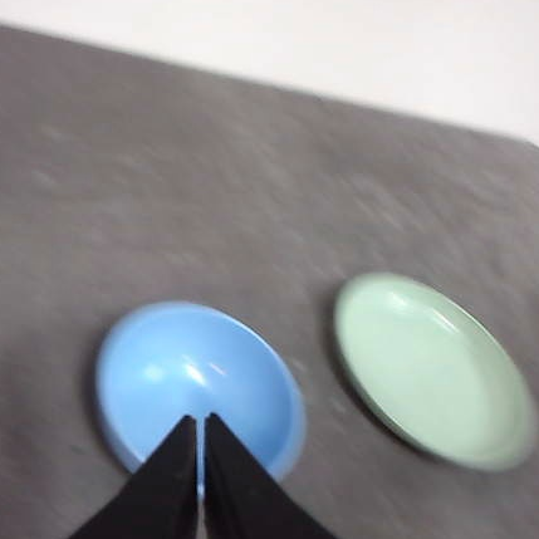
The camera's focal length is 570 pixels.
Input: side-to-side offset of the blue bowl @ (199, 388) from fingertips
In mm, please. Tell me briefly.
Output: Best guess: 3 mm left.
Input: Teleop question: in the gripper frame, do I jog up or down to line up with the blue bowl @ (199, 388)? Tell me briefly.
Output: Shift down.
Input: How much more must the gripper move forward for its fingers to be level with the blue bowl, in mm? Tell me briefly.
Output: 254 mm or so.
